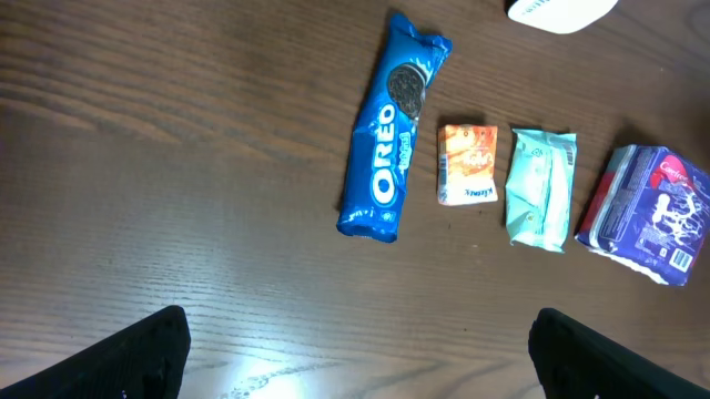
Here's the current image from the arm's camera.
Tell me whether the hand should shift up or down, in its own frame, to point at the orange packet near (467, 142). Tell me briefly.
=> Go down.
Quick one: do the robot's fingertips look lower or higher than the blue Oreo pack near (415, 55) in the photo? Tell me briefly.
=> The robot's fingertips are lower in the photo.
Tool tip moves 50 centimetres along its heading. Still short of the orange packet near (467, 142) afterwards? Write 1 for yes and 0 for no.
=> 0
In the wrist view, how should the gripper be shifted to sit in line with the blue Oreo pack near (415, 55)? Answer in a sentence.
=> In the plane at right angles to the fingers, the tool must move to align with the blue Oreo pack near (415, 55) by 4.9 centimetres right and 4.8 centimetres up.
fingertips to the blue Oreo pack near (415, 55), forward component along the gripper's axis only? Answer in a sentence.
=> Looking down the gripper's axis, the fingertips are behind the blue Oreo pack near (415, 55) by 26.1 centimetres.
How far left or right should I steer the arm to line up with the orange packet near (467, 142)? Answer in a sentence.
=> Centering the tool tip on the orange packet near (467, 142) calls for a sideways translation of 10.0 centimetres right.
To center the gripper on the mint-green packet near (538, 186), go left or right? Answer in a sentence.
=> To bring the tool in line with the mint-green packet near (538, 186), nudge it right.
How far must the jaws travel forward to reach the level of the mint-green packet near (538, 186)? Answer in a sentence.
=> Looking down the gripper's axis, the fingertips are behind the mint-green packet near (538, 186) by 25.9 centimetres.
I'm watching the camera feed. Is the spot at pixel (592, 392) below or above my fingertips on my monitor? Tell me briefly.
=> The spot at pixel (592, 392) appears below the fingertips in the picture.
